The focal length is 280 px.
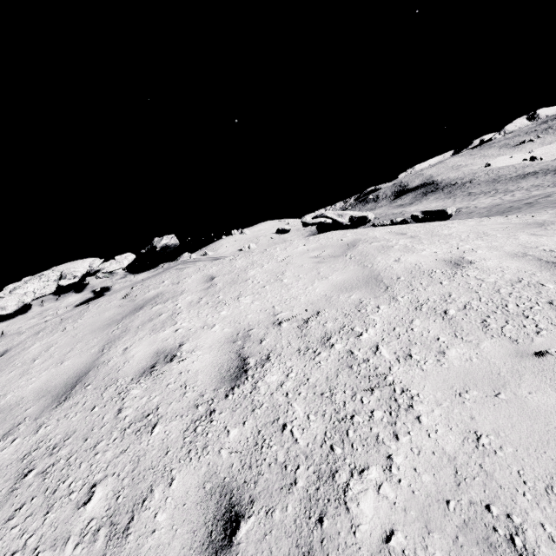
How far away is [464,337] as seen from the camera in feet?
8.05

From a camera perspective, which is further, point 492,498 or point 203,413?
point 203,413

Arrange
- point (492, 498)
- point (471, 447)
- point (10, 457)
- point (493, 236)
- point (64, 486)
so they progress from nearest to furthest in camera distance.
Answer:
point (492, 498) < point (471, 447) < point (64, 486) < point (10, 457) < point (493, 236)

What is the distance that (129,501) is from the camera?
77.0 inches

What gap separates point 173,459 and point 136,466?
0.96 ft

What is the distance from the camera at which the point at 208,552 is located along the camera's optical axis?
5.16 feet

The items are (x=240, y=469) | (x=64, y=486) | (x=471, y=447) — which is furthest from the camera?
(x=64, y=486)

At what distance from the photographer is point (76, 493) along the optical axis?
82.7 inches

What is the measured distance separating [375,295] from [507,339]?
143 cm

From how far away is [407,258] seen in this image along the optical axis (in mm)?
4238

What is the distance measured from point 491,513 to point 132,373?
3366 millimetres

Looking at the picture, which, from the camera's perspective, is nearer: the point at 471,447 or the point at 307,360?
the point at 471,447

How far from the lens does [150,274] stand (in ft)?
31.4

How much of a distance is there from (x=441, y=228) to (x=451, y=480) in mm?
6076

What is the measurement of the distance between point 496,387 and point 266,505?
173 cm

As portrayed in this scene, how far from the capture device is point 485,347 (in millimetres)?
2283

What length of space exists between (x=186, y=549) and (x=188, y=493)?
1.09 feet

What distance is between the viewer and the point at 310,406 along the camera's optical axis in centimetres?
228

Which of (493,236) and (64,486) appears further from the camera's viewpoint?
(493,236)

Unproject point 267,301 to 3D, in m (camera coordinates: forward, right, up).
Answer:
(4.24, -0.17, -0.36)

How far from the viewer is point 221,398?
266cm

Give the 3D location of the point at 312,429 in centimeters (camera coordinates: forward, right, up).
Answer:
(208, 26, -114)

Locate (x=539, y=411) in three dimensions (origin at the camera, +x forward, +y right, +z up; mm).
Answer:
(1724, 1619, -827)
